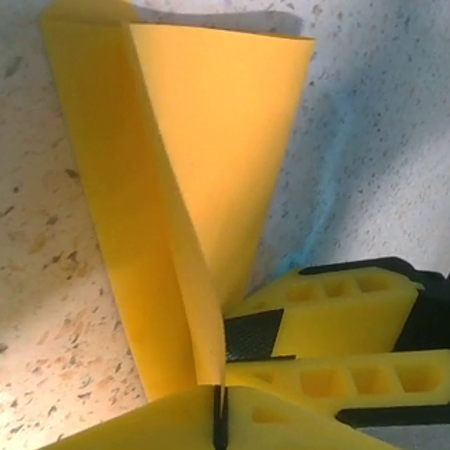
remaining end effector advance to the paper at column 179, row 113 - 0.039 meters.
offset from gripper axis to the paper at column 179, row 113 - Left 0.009 meters / up 0.042 meters.
